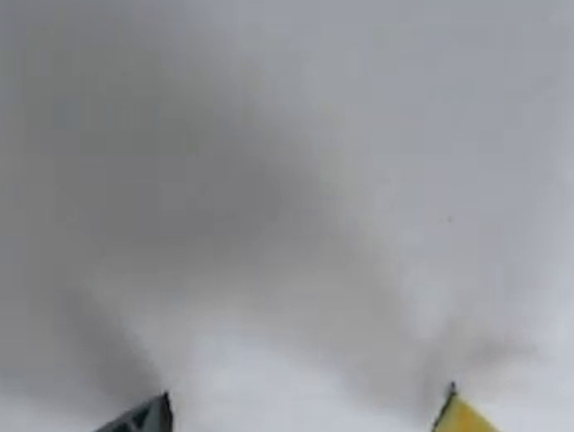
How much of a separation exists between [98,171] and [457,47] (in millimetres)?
53

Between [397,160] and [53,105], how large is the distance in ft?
0.162

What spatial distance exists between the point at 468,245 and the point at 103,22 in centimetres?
6.2

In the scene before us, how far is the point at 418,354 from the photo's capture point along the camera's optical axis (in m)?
0.119

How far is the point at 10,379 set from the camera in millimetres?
110

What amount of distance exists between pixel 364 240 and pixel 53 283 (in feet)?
0.154

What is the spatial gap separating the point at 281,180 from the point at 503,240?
35 mm

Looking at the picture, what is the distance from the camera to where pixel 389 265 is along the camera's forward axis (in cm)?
11.6

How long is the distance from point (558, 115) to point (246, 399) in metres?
0.062

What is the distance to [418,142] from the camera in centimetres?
11.2

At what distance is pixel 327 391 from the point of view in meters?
0.119

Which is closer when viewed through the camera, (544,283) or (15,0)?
(15,0)

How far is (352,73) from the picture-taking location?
0.356 feet

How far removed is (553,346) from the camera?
0.122 m

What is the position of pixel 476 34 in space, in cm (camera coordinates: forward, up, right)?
(11.0, 2.5, 2.6)

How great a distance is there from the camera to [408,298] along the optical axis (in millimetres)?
117

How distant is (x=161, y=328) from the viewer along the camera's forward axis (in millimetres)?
112

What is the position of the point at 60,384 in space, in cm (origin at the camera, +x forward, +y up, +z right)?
(11.2, -2.6, -3.5)

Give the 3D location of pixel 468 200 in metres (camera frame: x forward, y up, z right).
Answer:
(0.115, 0.002, 0.027)
